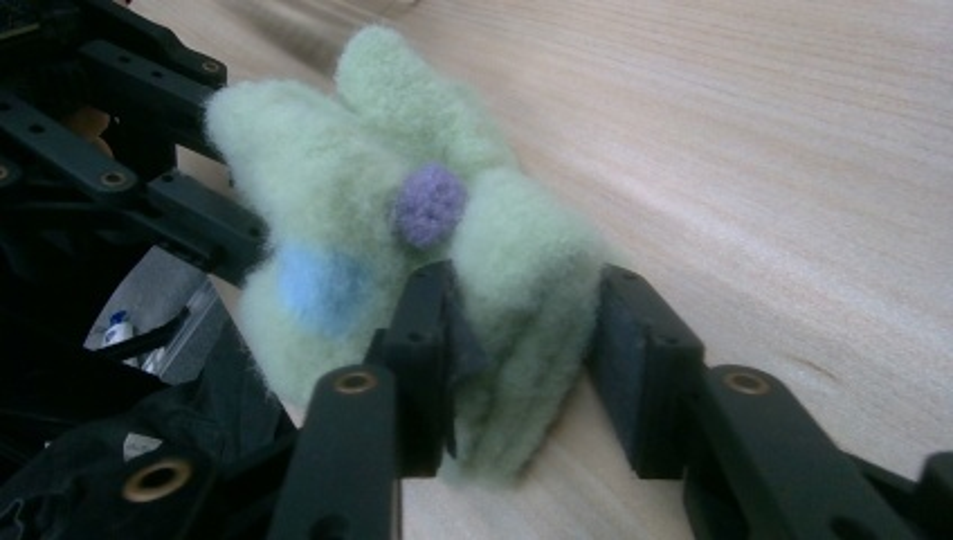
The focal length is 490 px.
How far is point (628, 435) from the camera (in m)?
0.076
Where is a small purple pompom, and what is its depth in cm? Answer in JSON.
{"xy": [430, 205], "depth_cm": 9.9}
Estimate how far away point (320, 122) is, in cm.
10.9
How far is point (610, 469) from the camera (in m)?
0.101
